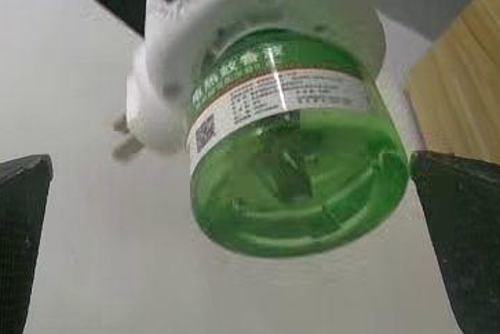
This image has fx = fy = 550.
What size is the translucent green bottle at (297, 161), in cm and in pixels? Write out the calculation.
Physical size ≈ 4.8 cm
Opposite edges: (288, 32), (304, 253)
Size in pixels = √((304 - 288)² + (253 - 32)²) = 222 px
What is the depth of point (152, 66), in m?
0.126
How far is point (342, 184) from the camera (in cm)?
10.9
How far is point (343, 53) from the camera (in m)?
0.114
